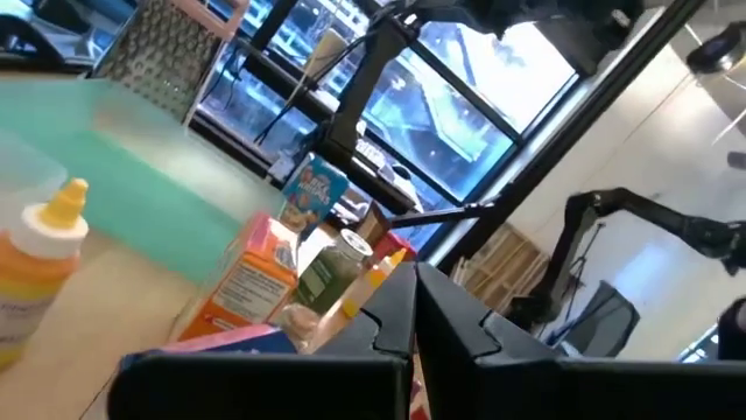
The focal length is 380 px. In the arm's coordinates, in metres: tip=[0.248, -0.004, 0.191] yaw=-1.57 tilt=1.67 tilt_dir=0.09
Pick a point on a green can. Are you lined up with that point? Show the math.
Green can: at (332, 272)
Where the gripper would land, going straight down: below the picture
Error right in the picture ≈ 0.024 m
Error up in the picture ≈ 0.298 m
Picture right, in the arm's axes = (cos(yaw), sin(yaw)) = (cos(-1.57), sin(-1.57)) = (0.001, -1.000)
Picture up, in the arm's axes = (-sin(yaw), cos(yaw)) = (1.000, 0.001)
Move = error right · picture right + error up · picture up = 0.024 · (0.001, -1.000) + 0.298 · (1.000, 0.001) = (0.298, -0.024) m
Target = tip + move = (0.248, -0.004) + (0.298, -0.024) = (0.546, -0.028) m
Length of the move = √(0.298² + (-0.024)²) = 0.299 m
Lined up (within 0.02 m)? 0.299 ≥ 0.02, so no
